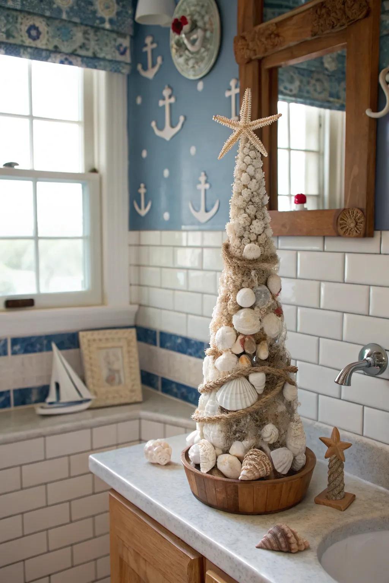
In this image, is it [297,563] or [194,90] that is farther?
[194,90]

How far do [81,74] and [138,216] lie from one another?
26.4 inches

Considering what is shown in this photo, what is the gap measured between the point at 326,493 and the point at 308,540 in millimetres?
201

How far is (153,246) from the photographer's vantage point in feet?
8.38

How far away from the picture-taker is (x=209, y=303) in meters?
2.23

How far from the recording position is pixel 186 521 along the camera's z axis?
127cm

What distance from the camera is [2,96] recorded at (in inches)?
93.6

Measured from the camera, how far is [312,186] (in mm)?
1680

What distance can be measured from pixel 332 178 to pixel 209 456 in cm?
83

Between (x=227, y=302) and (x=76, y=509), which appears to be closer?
(x=227, y=302)

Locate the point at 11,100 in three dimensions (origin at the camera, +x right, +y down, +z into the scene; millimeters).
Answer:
(-763, -798, 2396)

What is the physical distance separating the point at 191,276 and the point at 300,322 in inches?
26.5

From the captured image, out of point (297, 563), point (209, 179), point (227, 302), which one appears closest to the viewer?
point (297, 563)

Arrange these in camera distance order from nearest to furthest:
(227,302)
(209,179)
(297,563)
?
(297,563) → (227,302) → (209,179)

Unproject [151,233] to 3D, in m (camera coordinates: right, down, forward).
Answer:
(-0.19, -0.26, 2.56)

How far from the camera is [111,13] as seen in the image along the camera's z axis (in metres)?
2.44

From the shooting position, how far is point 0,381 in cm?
237

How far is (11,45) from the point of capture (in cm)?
226

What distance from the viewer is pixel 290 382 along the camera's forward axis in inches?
53.1

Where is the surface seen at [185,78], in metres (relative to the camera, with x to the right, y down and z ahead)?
(-0.04, -0.84, 2.28)

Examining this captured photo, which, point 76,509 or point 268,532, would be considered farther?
point 76,509

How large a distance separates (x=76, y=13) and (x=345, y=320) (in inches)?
66.6

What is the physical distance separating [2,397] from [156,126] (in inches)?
52.0
